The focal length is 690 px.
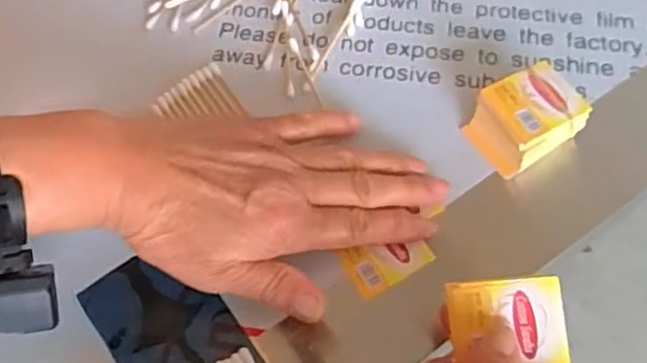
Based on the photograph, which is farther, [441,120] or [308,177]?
[441,120]

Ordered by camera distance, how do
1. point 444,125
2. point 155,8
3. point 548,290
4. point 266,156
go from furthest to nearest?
point 155,8 > point 444,125 > point 266,156 > point 548,290

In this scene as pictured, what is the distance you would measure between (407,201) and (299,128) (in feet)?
0.225

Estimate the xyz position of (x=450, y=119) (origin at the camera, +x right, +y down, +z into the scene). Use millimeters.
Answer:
(73, -36, 395)

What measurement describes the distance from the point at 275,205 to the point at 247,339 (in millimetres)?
71

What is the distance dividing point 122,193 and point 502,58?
0.790 ft

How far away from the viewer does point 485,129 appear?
374 mm

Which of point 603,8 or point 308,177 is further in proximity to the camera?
point 603,8

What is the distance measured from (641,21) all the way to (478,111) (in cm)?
12.9

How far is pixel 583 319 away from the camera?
31.74 inches

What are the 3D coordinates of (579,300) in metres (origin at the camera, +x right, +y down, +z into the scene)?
(0.304, 0.141, 0.816)

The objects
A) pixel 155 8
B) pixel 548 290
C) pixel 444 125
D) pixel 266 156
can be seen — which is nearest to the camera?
pixel 548 290

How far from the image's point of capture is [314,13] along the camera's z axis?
437mm

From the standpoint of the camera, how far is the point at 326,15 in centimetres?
43.8

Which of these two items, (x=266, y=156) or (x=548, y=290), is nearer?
(x=548, y=290)

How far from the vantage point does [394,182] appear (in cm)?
35.6

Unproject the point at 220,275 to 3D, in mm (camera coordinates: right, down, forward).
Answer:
(-47, 43, 313)

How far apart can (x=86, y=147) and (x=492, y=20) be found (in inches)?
10.26

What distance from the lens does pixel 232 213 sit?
31.3 cm

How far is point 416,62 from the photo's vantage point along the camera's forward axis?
416 mm

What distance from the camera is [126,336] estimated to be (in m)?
0.347

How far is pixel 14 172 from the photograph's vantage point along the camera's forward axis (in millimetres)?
277
